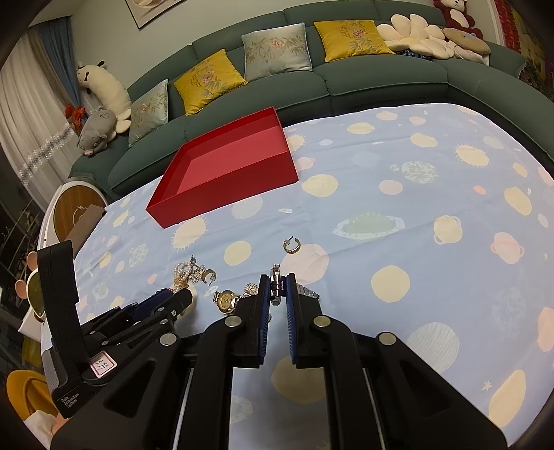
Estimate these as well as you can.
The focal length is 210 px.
Of the surface at column 244, row 53 and the surface at column 244, row 158, which sits deeper in the scene?
Answer: The surface at column 244, row 53.
What is the depth value of the surface at column 445, row 272?
Answer: Around 14.2 centimetres.
Determine whether the surface at column 211, row 248 is positioned at a distance of less than 10 centimetres from the camera.
Answer: No.
i need the depth for the surface at column 358, row 318
Answer: Around 14.9 centimetres.
